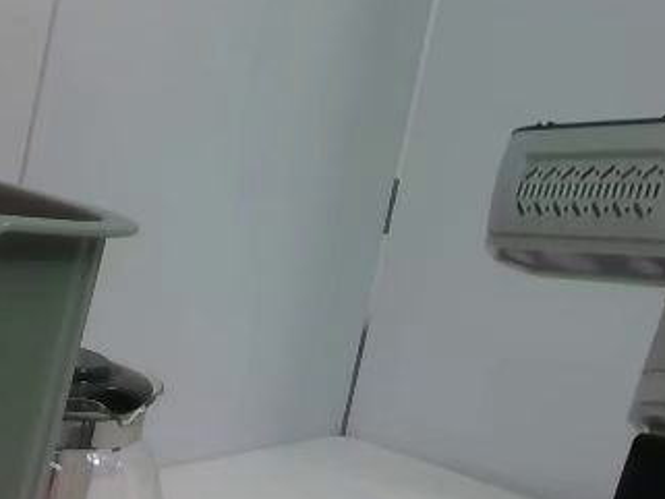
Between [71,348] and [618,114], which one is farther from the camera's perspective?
[618,114]

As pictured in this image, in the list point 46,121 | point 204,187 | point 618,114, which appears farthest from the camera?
point 618,114

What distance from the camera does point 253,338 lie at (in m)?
0.872

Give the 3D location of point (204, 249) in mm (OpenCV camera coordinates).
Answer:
(-82, 0, 801)

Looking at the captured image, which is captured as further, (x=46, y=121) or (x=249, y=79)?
(x=249, y=79)

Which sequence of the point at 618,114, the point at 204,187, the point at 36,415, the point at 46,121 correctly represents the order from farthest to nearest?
the point at 618,114
the point at 204,187
the point at 46,121
the point at 36,415

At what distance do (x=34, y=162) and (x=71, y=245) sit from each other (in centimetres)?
35.3

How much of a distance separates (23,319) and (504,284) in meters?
0.681

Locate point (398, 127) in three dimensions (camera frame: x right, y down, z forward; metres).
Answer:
(0.052, -0.097, 0.992)

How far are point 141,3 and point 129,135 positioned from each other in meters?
0.075

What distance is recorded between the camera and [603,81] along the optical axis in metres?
0.936

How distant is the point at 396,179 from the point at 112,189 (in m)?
0.339

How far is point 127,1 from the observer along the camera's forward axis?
0.692 m

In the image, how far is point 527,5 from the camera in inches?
38.09

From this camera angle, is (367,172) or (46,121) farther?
(367,172)

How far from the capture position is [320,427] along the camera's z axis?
978mm

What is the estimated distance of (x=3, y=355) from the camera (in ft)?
1.006

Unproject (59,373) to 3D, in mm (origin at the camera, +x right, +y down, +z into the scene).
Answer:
(-71, 32, 329)

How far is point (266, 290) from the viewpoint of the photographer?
873 millimetres

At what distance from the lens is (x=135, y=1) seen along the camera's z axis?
27.51 inches

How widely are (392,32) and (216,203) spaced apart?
9.29 inches

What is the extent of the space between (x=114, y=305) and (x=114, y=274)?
19 mm

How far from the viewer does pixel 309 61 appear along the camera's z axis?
2.829ft
